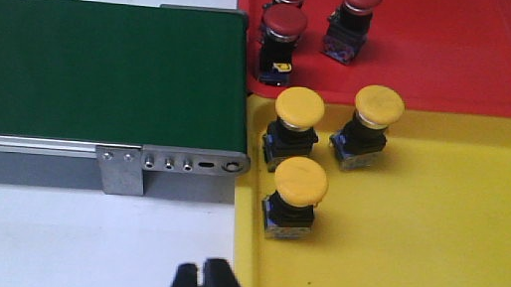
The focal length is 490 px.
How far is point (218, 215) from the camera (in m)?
0.41
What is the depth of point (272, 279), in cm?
37.6
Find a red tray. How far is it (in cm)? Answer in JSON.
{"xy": [442, 46], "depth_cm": 52.7}
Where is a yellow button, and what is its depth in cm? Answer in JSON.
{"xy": [300, 178], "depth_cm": 33.9}
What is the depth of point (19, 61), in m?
0.39
